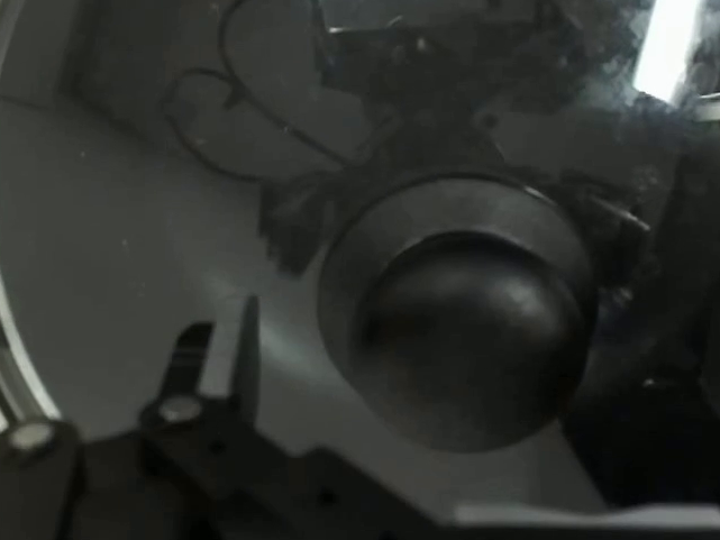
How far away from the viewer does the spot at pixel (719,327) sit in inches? 6.3 inches
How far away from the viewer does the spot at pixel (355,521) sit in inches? 3.5 inches
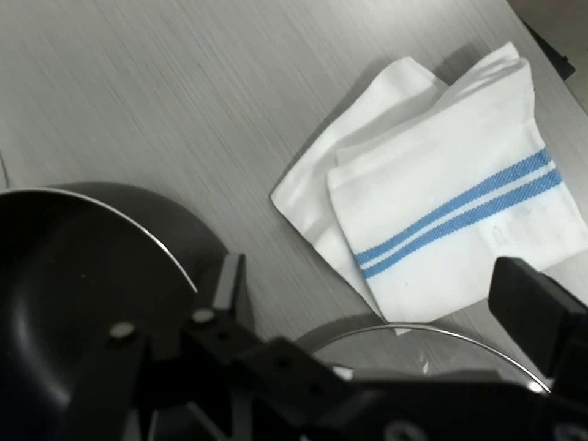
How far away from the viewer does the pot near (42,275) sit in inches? 15.7 inches
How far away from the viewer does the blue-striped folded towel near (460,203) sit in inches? 12.6 inches
